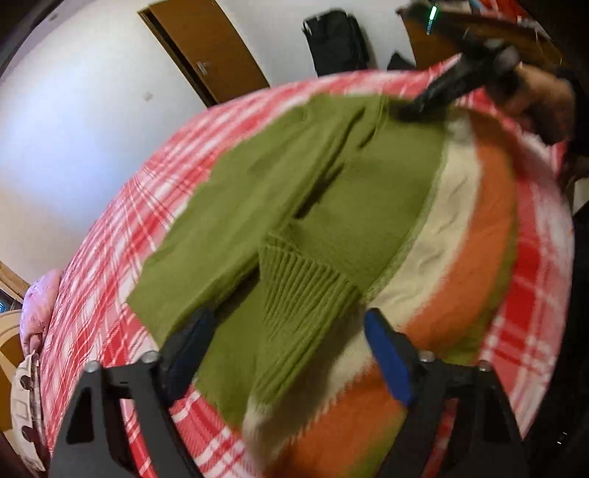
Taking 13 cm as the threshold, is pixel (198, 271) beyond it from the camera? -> yes
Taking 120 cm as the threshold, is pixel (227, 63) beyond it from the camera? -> yes
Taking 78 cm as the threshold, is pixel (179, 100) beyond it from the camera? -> yes
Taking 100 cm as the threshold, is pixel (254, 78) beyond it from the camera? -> yes
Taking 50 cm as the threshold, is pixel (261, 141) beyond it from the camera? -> no
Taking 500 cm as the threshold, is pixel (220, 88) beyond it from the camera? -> no
